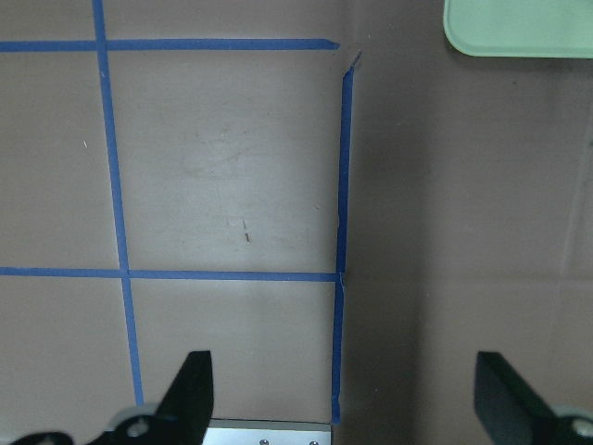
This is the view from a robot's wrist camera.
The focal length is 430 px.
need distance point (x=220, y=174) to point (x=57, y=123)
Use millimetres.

About 173mm apart.

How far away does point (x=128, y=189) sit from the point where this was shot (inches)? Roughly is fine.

Looks like 18in.

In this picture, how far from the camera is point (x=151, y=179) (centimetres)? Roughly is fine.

The depth is 46cm.

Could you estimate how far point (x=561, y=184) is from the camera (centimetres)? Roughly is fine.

The depth is 44cm.

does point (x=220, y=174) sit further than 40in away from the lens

no

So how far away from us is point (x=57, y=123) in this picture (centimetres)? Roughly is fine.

44cm, roughly.

